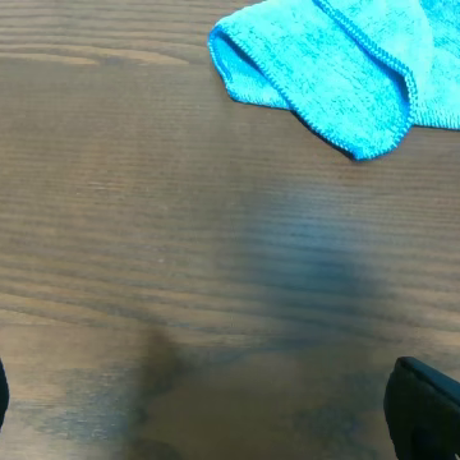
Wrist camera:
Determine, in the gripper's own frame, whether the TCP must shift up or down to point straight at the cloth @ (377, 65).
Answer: up
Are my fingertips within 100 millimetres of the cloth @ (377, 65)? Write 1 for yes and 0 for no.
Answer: 0
